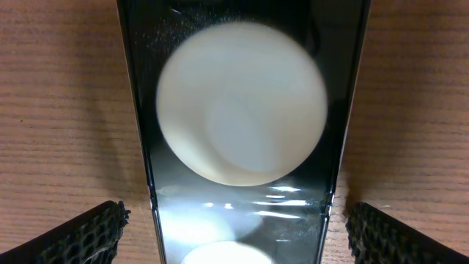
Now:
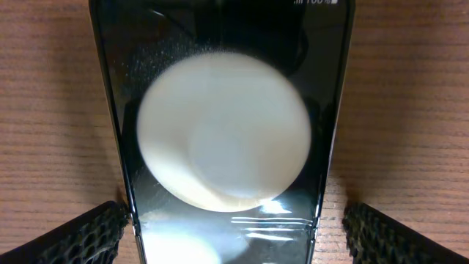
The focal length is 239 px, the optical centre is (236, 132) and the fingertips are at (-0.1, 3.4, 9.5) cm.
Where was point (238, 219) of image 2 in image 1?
[252, 194]
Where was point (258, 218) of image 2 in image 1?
[272, 195]
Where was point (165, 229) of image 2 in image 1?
[181, 203]
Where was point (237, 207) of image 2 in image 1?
[251, 182]
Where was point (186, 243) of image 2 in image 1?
[201, 218]
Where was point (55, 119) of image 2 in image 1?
[78, 93]
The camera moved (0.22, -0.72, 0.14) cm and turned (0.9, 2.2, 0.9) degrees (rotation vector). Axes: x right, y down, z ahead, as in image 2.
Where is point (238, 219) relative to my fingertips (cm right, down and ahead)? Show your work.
In image 1: (252, 194)
Lens distortion: small
Corrected for the turn = (252, 194) rotated by (-0.9, -2.2, -0.9) degrees = (244, 198)
Disparity in y = 198 - 219 = -21 px
Pixels from centre = 198 - 132 = 66 px
Depth = (focal length * move down - pixels from centre * move ahead) / disparity = (239 * (-0.72) - 66 * 0.14) / (-21) = (-172.08 - 9.24) / (-21) = -181.32 / (-21) = 8.6 cm
Right of the camera = (x - centre x) * depth / focal length = (238 - 236) * 8.6 / 239 = 0.1 cm
Down from the camera = (y - centre y) * depth / focal length = (219 - 132) * 8.6 / 239 = 3.1 cm
Offset = (right, down, depth) - fingertips = (0.1, 3.1, 8.6) - (-0.1, 3.4, 9.5) = (0.2, -0.3, -0.9) cm
Between the fingers? yes
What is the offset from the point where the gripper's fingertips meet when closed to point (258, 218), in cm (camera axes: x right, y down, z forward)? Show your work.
In image 1: (272, 195)
Lens distortion: small
Corrected for the turn = (272, 195) rotated by (-0.9, -2.2, -0.9) degrees = (264, 198)
Disparity in y = 198 - 218 = -20 px
Pixels from centre = 198 - 132 = 66 px
Depth = (focal length * move down - pixels from centre * move ahead) / disparity = (239 * (-0.72) - 66 * 0.14) / (-20) = (-172.08 - 9.24) / (-20) = -181.32 / (-20) = 9.1 cm
Right of the camera = (x - centre x) * depth / focal length = (258 - 236) * 9.1 / 239 = 0.8 cm
Down from the camera = (y - centre y) * depth / focal length = (218 - 132) * 9.1 / 239 = 3.3 cm
Offset = (right, down, depth) - fingertips = (0.8, 3.3, 9.1) - (-0.1, 3.4, 9.5) = (0.9, -0.1, -0.4) cm
Between the fingers? yes
